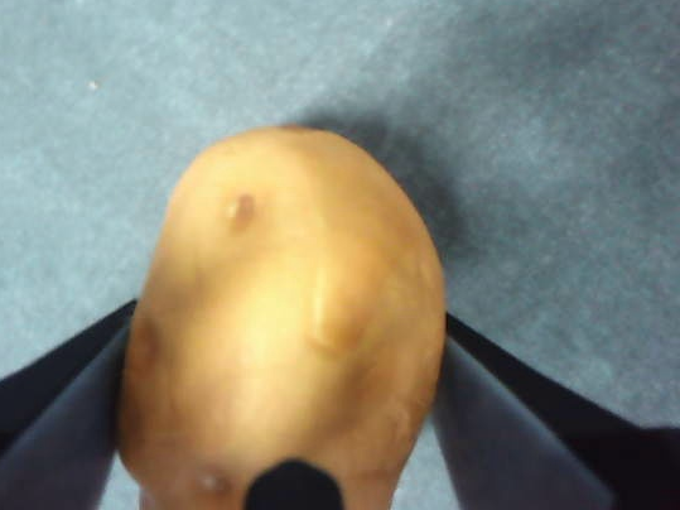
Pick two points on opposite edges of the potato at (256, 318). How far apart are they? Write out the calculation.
Physical size ≈ 5.4 cm
Endpoints: (133, 318), (443, 318)
Size in the image = 443 - 133 = 310 px
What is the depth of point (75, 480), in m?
0.093
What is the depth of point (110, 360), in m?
0.103
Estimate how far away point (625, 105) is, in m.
0.133
